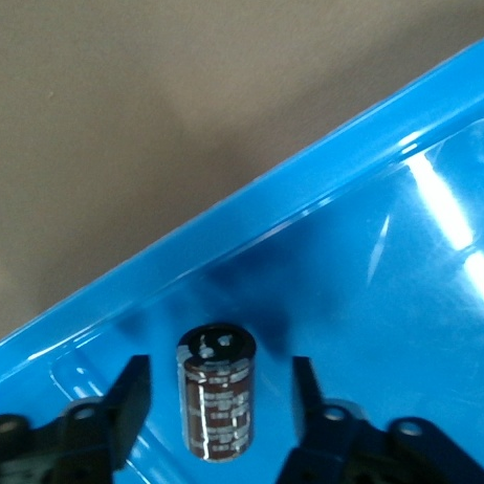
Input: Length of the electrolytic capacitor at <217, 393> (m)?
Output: About 0.052 metres, I think.
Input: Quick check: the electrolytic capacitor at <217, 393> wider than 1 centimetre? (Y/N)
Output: Y
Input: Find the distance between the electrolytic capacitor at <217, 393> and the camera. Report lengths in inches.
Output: Close to 5.7 inches.
